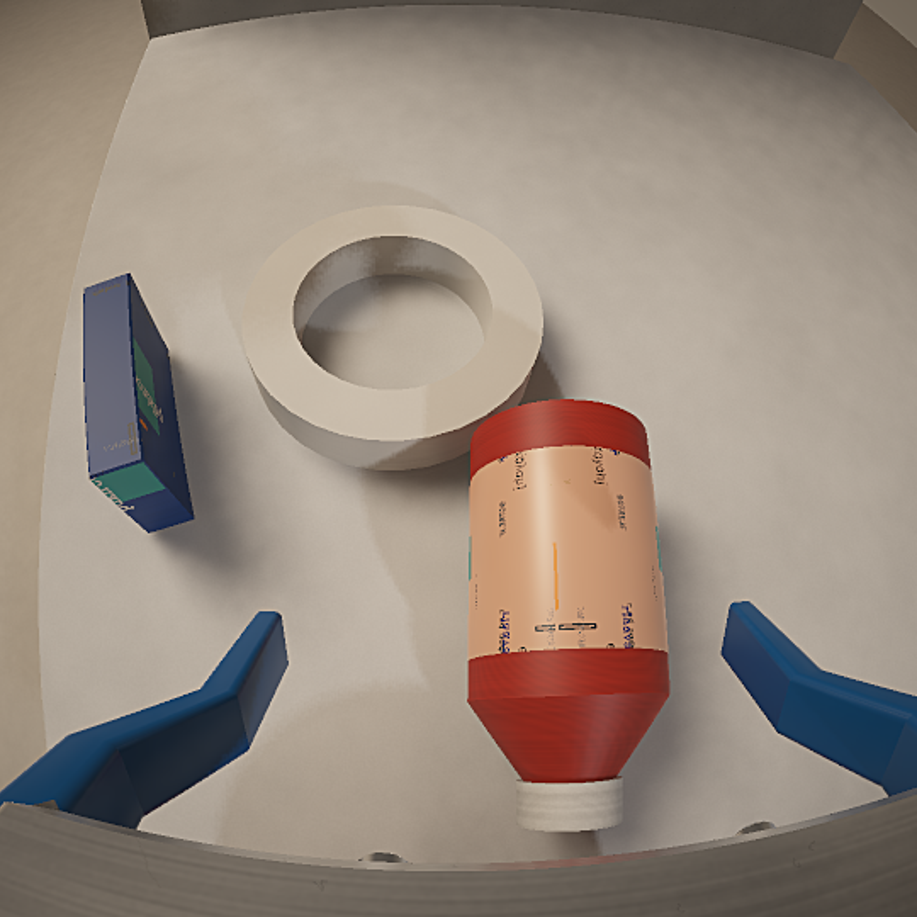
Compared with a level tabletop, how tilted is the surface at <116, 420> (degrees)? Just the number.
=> 0
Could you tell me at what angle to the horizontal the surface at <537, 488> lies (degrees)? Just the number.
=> 27
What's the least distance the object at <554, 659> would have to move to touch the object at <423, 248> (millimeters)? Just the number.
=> 8
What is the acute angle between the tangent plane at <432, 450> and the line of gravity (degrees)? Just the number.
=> 0
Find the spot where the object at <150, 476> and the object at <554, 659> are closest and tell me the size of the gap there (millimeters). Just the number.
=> 96
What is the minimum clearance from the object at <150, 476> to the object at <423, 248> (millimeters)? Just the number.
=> 35
